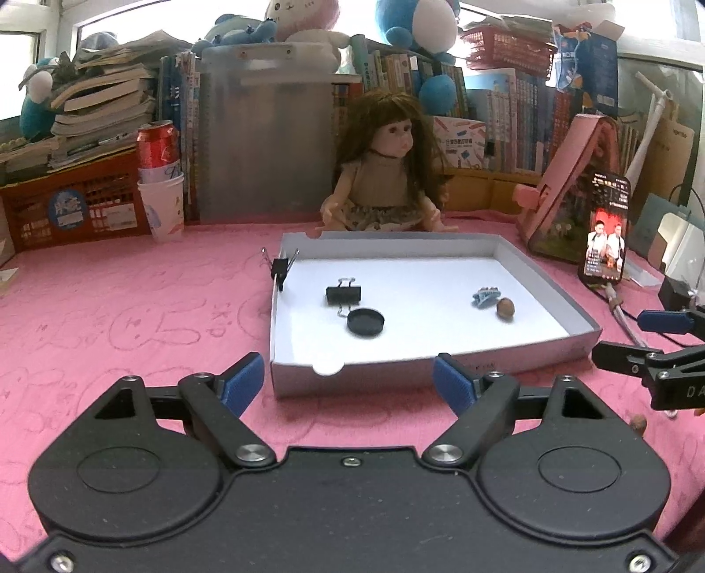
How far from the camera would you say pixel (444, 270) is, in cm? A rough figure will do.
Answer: 41 cm
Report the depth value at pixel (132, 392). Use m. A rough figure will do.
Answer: 0.08 m
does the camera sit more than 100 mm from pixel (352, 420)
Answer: yes
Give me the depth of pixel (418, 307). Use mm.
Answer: 336 mm
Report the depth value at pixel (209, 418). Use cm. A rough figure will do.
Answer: 7 cm
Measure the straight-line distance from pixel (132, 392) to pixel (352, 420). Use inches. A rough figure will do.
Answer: 6 in
